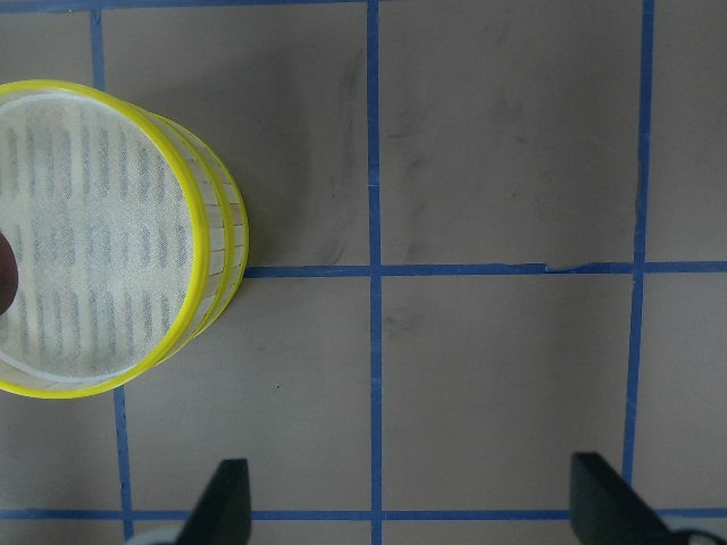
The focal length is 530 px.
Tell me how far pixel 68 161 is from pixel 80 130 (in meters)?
0.025

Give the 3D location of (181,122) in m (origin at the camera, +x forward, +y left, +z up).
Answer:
(0.465, 0.168, 0.130)

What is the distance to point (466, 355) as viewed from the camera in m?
0.487

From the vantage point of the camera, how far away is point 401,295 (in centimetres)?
48.1

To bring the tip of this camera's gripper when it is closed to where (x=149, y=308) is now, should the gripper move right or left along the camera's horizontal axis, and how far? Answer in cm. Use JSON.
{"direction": "left", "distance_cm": 17.8}

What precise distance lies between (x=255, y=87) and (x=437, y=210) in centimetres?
19.4

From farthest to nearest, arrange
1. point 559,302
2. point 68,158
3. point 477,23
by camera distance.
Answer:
point 559,302, point 477,23, point 68,158

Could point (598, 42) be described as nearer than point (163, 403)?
Yes

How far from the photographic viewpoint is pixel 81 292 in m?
0.396

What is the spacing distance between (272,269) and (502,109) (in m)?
0.250

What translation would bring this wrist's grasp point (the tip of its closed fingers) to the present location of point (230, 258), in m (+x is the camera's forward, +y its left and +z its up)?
(0.257, 0.122, 0.069)

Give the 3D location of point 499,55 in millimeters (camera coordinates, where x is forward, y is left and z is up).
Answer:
(453, -111, 185)

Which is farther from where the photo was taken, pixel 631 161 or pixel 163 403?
pixel 163 403

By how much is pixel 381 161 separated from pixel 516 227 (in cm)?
13.5

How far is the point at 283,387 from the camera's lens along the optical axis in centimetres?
49.4

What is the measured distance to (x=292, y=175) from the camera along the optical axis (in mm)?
469

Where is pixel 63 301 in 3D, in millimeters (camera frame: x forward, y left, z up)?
(397, 233, -25)

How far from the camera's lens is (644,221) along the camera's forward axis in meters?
0.468

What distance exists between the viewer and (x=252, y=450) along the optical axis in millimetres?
502

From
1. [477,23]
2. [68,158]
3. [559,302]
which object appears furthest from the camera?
[559,302]

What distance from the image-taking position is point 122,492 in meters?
0.510

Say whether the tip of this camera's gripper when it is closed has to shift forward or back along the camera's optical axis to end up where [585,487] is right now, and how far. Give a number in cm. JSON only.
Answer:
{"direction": "back", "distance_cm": 2.5}

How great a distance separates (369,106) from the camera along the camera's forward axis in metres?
0.460

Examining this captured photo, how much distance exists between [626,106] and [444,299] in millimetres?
231

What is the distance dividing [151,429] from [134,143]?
0.903ft

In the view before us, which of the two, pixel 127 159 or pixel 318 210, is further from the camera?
pixel 318 210

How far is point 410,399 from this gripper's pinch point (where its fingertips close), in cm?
34.0
